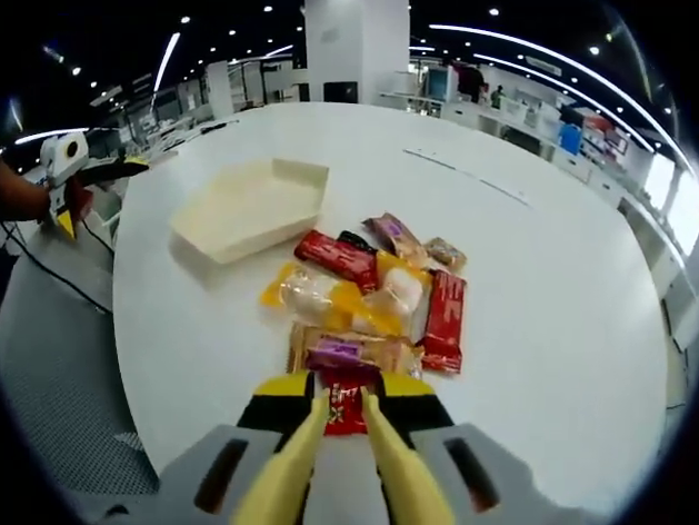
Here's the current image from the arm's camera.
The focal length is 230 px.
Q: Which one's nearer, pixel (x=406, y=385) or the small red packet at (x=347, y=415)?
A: Pixel (x=406, y=385)
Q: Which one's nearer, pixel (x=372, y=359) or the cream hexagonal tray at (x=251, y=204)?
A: Pixel (x=372, y=359)
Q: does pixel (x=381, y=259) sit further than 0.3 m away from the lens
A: No
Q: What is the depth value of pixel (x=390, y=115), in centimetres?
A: 81.1 cm
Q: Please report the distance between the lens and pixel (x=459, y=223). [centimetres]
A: 26.3 cm
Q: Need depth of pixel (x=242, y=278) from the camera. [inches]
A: 8.0 in
